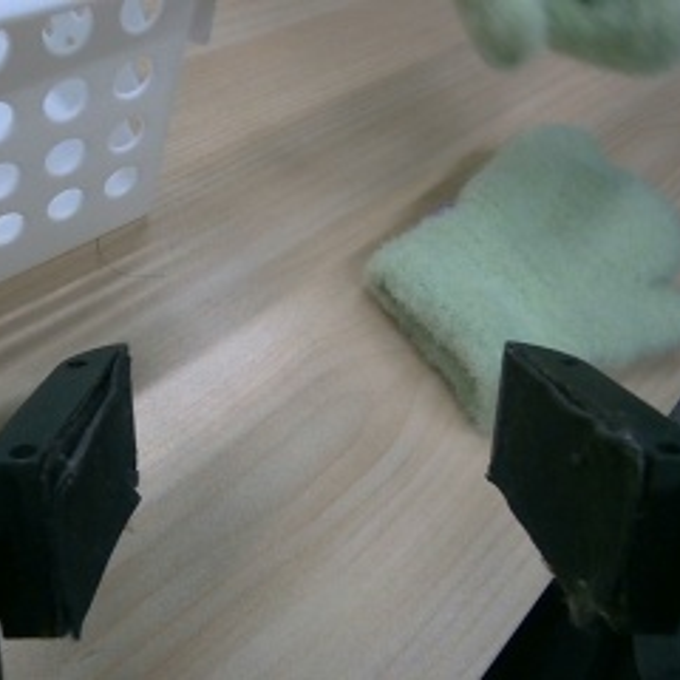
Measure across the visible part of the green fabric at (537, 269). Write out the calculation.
Actual span ≈ 7.0 cm
Opposite edges: (470, 182), (612, 366)
Span in pixels = √((612 - 470)² + (366 - 182)²) = 232 px
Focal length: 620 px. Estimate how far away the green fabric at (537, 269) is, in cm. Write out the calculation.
Depth = focal length × actual span / span in pixels = 620 × 7.0 / 232 = 18.7 cm
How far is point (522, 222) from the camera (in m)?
0.194
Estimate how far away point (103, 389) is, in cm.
8.7
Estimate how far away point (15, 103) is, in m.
0.106
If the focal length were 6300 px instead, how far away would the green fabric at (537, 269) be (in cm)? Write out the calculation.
Depth = focal length × actual span / span in pixels = 6300 × 7.0 / 232 = 190.1 cm
